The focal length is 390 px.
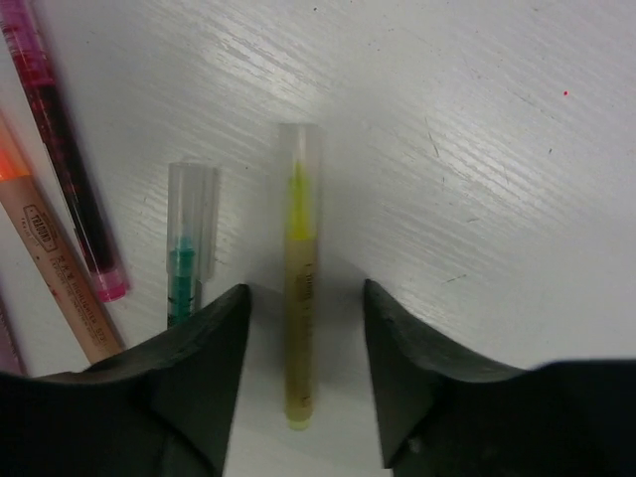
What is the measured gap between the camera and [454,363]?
7.4 centimetres

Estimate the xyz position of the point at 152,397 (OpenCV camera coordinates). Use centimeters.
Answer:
(-2.7, 2.5, 6.2)

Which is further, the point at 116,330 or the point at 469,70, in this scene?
the point at 116,330

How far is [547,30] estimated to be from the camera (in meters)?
0.125

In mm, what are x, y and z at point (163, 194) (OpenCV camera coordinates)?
(-55, -17, 138)

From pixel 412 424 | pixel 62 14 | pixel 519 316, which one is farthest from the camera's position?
pixel 519 316

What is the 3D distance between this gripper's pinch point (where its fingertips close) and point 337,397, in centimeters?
4.8

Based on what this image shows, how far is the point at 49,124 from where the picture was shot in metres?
0.127

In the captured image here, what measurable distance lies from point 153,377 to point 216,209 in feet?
0.273

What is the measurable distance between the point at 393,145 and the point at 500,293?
7.0 centimetres

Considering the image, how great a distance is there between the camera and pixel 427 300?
150mm

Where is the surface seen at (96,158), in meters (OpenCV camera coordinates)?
(-0.077, -0.029, 0.134)

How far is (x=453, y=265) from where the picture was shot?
5.75 inches

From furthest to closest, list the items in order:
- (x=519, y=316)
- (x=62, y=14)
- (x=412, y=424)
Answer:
(x=519, y=316), (x=62, y=14), (x=412, y=424)

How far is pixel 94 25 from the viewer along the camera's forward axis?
0.123 meters

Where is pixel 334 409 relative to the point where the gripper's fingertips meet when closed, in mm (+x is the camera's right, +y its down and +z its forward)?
(11, 51, 14)

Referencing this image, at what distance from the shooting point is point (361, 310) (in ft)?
0.494

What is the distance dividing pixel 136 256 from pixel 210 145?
50 mm

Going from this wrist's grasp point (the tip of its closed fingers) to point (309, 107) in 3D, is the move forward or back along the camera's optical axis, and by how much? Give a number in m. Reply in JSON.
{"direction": "back", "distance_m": 0.018}

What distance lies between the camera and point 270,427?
6.49 inches

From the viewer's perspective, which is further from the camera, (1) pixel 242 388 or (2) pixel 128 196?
(1) pixel 242 388

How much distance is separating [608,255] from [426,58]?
10.0 centimetres

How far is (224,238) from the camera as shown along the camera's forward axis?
0.468ft

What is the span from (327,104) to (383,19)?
0.031 m

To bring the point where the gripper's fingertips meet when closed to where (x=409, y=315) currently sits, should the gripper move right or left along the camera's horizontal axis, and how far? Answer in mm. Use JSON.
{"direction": "right", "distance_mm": 29}

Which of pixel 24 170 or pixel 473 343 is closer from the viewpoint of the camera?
pixel 24 170
